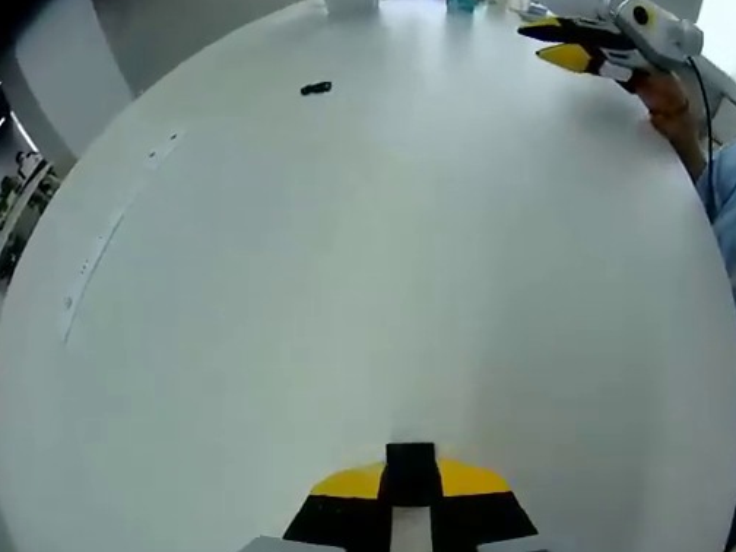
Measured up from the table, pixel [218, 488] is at 0 cm.
